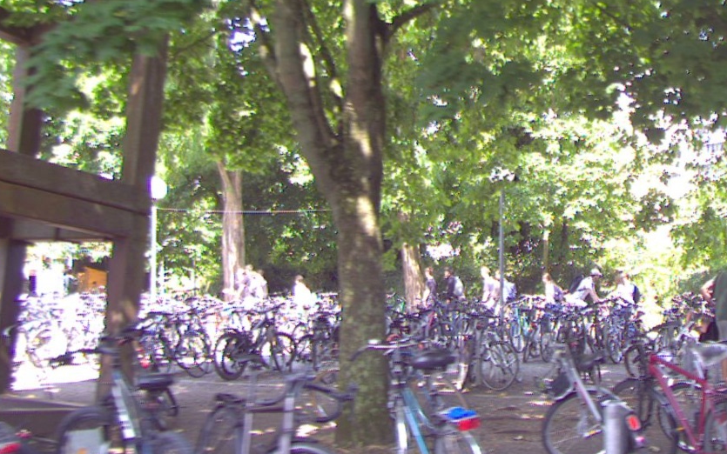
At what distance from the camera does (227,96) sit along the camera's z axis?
11815mm

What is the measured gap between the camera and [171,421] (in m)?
9.19

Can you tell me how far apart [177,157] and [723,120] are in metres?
27.9

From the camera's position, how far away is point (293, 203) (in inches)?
1278

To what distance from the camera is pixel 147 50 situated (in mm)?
4602

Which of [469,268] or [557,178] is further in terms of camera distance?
[469,268]

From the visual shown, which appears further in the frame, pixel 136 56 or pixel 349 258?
pixel 349 258

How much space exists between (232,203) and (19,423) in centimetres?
2239

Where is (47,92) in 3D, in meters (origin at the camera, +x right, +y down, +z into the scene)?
(-1.70, -0.70, 4.94)

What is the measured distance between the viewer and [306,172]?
745 cm

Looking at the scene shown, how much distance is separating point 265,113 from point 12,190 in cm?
488

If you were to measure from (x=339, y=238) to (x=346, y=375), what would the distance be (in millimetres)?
1127

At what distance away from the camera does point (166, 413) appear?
9590mm

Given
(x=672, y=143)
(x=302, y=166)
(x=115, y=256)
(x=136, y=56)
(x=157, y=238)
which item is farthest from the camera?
(x=157, y=238)

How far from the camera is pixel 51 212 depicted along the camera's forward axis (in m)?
8.42

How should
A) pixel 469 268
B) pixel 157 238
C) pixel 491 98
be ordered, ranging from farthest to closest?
pixel 157 238 → pixel 469 268 → pixel 491 98

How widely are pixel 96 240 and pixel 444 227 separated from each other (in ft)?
105

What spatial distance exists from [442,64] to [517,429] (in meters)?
4.38

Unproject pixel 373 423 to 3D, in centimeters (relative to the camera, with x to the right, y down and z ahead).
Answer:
(9, 161, 727)

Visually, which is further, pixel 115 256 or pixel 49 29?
pixel 115 256

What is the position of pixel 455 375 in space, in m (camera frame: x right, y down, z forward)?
(1.45, 2.23, 13.24)

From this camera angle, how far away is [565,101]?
805 centimetres

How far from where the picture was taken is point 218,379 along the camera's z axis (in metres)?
12.8
